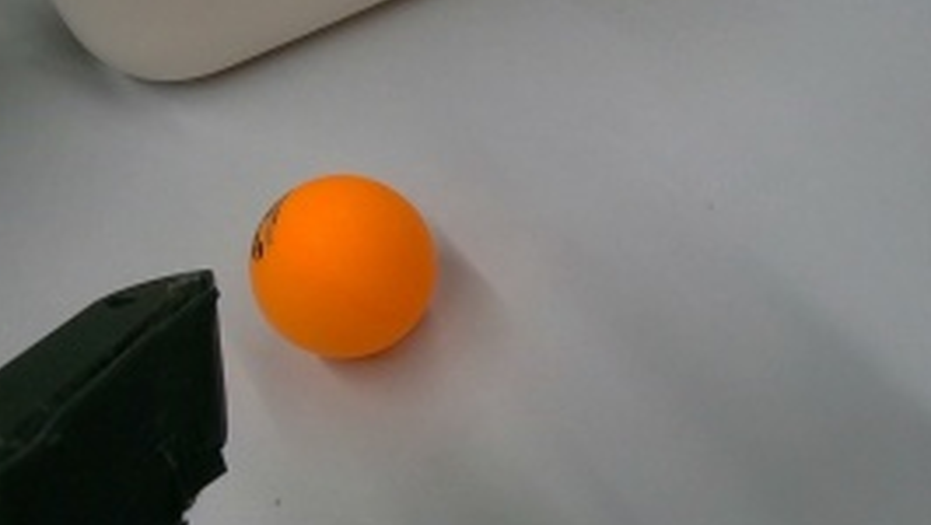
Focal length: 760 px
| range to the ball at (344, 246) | 6 inches |
